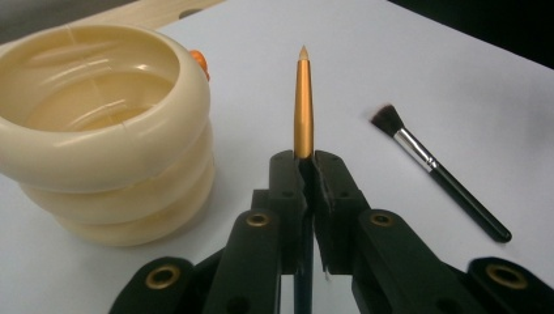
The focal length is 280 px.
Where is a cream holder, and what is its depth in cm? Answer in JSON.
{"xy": [106, 143], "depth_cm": 11.1}
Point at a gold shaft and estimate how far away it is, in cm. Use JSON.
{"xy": [302, 106], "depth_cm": 8.6}
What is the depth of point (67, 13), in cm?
132.7
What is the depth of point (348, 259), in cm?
7.8
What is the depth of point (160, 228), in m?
0.170
